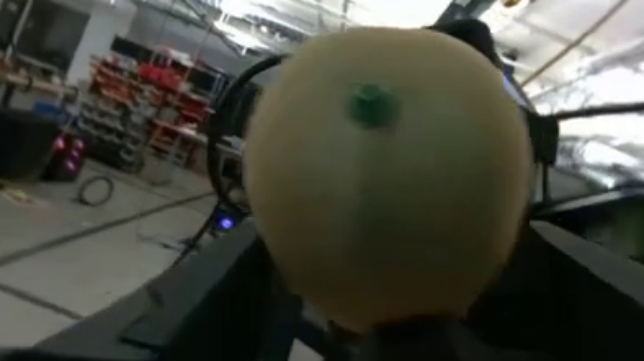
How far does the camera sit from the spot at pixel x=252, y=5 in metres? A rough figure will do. 5.0 metres
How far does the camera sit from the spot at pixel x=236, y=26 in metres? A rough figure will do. 5.1 metres
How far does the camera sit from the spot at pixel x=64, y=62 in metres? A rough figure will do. 4.9 metres
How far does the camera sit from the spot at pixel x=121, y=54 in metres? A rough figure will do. 5.0 metres
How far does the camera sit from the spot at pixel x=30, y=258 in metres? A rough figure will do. 3.1 metres
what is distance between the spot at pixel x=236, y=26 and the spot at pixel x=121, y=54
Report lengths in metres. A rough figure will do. 1.1 metres
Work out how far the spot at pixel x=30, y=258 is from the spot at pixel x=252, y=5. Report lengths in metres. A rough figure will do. 3.0 metres
